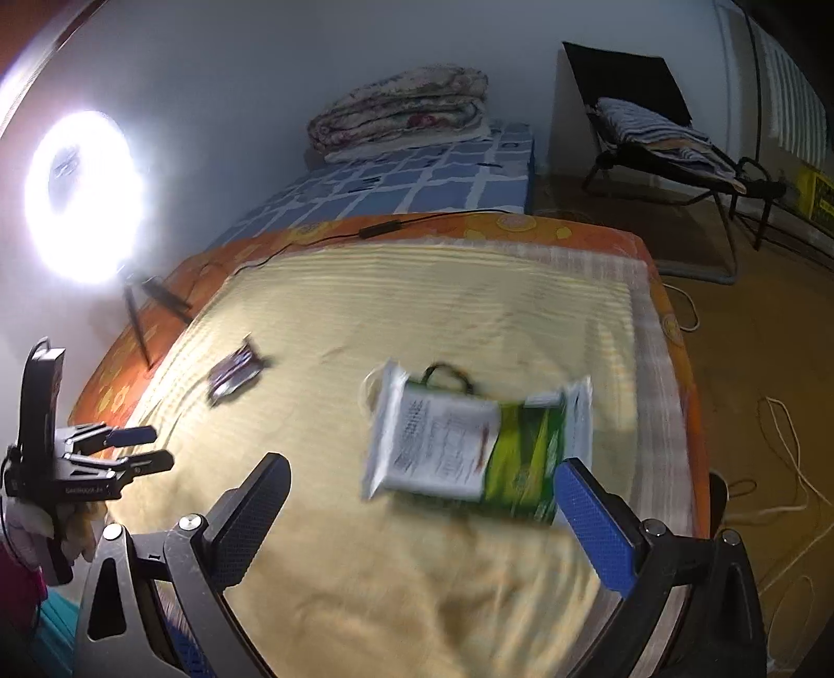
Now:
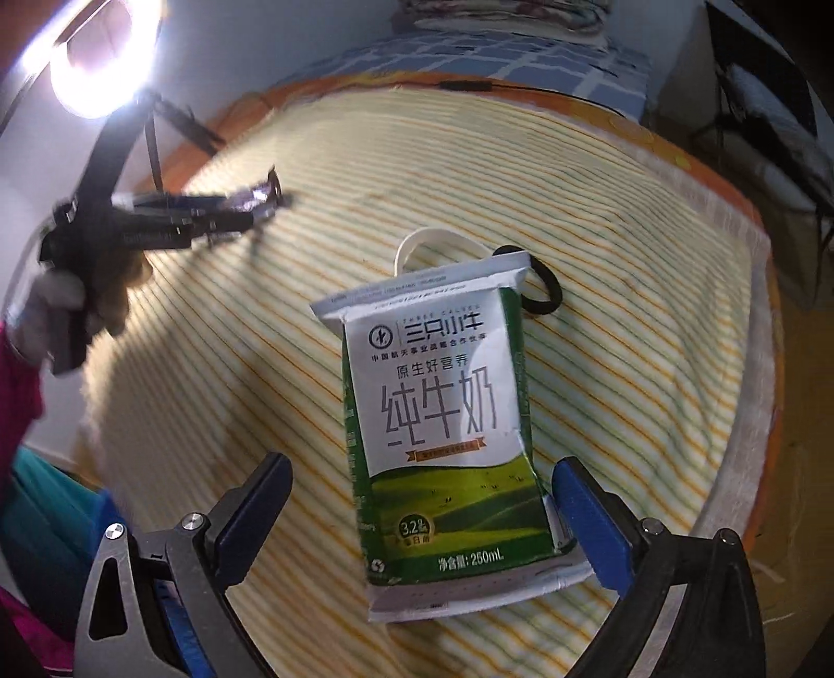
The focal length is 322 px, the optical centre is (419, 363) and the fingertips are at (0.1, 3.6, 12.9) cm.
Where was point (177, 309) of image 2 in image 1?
[202, 453]
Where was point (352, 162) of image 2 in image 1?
[311, 323]
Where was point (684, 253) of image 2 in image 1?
[565, 317]
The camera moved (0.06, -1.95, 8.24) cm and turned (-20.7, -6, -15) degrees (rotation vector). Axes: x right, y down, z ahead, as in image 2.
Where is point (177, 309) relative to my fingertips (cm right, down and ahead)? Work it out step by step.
Same point in image 1: (202, 453)
Lens distortion: large, but it mostly cancels out here
Without the rotation = (202, 453) rotated by (20.7, 6, 15) degrees = (249, 283)
Shift in x = 249 - 177 = 72 px
Pixels from centre = 249 - 419 = -170 px
Depth = (focal length · move right - pixels from centre · move ahead) / shift = (322 · 0.06 - (-170) · 8.24) / 72 = (19.32 - (-1400.8)) / 72 = 1420.12 / 72 = 19.7 cm
Right of the camera ≈ -19.0 cm
Down from the camera ≈ -4.3 cm
From the fingertips = (right, down, depth) - fingertips = (-19.0, -4.3, 19.7) - (0.1, 3.6, 12.9) = (-19.1, -7.9, 6.8) cm
Between the fingers? no
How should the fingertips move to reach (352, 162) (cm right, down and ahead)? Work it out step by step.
Same point in image 1: (311, 323)
Lens distortion: too large to triangulate
Estimated depth ≈ 22.7 cm
Right of the camera ≈ -5.6 cm
Down from the camera ≈ -16.7 cm
From the fingertips = (right, down, depth) - fingertips = (-5.6, -16.7, 22.7) - (0.1, 3.6, 12.9) = (-5.7, -20.3, 9.8) cm
Between the fingers? no
